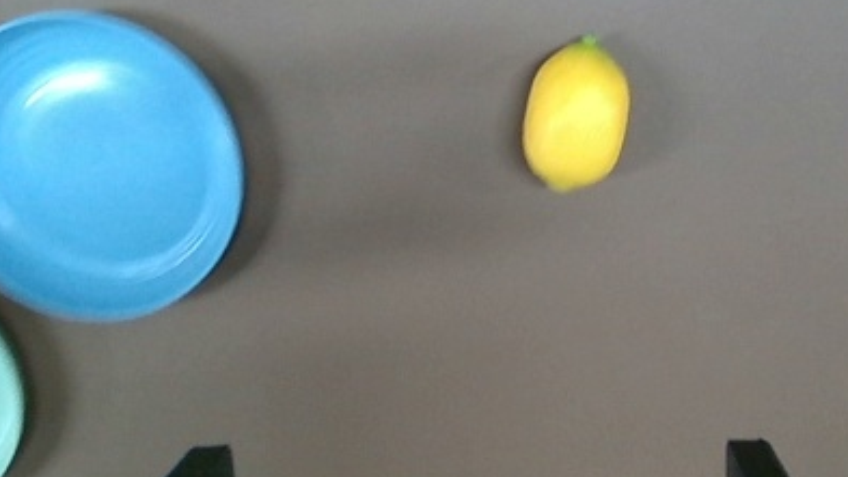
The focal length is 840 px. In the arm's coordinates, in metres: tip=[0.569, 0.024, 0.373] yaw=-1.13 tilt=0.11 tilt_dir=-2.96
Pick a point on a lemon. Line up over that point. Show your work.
Lemon: pixel (579, 98)
Where the gripper would land: (531, 122)
Error right in the image ≈ 0.028 m
Error up in the image ≈ 0.017 m
Image right, in the arm's axes = (cos(yaw), sin(yaw)) = (cos(-1.13), sin(-1.13)) = (0.427, -0.904)
Image up, in the arm's axes = (-sin(yaw), cos(yaw)) = (0.904, 0.427)
Move = error right × image right + error up × image up = 0.028 × (0.427, -0.904) + 0.017 × (0.904, 0.427) = (0.027, -0.018) m
Target = tip + move = (0.569, 0.024) + (0.027, -0.018) = (0.596, 0.006) m
Length of the move = √(0.027² + (-0.018)²) = 0.032 m
Lined up before moving (within 0.02 m)? 0.032 ≥ 0.02, so no
